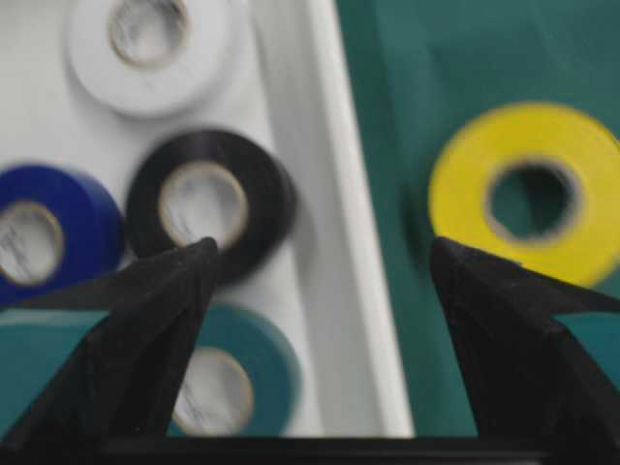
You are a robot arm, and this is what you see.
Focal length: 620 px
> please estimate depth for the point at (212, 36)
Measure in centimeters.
Roughly 25.8 cm from the viewpoint.
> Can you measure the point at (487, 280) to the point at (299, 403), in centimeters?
Looks like 15.7 cm.
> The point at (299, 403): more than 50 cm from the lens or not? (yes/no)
No
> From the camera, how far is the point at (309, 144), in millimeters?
I'd say 267 mm.
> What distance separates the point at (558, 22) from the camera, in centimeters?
The depth is 24.7 cm.
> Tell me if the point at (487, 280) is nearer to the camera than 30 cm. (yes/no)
Yes
